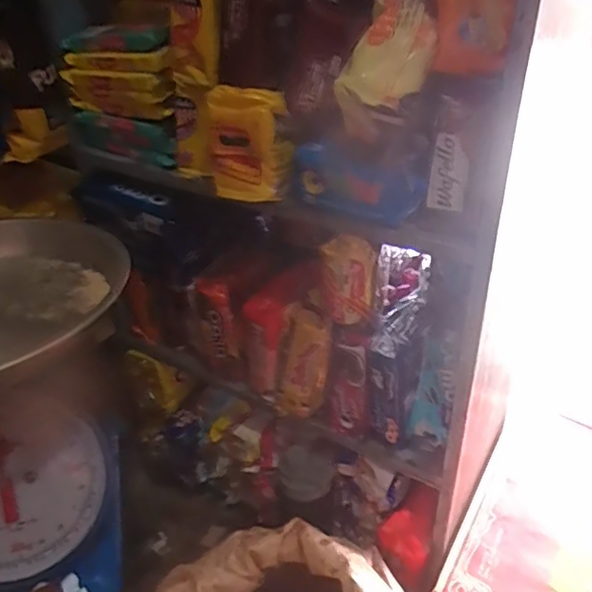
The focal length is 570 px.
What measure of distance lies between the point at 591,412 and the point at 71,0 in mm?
1319

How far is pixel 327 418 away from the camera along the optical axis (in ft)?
2.419

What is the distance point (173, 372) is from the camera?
93.8cm

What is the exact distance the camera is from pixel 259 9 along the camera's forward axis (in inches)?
20.41

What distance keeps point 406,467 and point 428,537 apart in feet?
0.305

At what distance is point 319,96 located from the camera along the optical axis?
0.530 metres

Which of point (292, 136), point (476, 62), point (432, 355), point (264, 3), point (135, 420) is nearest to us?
point (476, 62)

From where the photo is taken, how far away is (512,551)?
755mm

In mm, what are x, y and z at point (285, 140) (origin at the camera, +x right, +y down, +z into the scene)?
(-10, -154, 565)

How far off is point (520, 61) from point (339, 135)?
0.179m

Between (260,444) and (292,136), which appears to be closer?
(292,136)

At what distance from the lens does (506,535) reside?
0.763 m

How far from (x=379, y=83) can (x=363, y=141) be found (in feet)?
0.317

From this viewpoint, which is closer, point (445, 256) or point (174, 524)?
point (445, 256)

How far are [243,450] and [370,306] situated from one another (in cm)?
37.8

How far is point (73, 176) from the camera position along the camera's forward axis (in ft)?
2.982

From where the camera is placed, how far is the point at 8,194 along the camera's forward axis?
36.40 inches

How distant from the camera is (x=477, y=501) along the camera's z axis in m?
0.804

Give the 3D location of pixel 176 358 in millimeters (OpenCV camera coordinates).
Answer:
(-191, 100, 907)

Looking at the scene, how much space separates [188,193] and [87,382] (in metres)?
0.416

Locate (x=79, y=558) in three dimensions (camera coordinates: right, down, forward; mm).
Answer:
(-237, 287, 624)

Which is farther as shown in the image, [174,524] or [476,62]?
[174,524]

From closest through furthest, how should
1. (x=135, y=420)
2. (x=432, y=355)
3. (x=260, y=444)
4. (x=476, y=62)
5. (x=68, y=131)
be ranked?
(x=476, y=62)
(x=432, y=355)
(x=68, y=131)
(x=260, y=444)
(x=135, y=420)
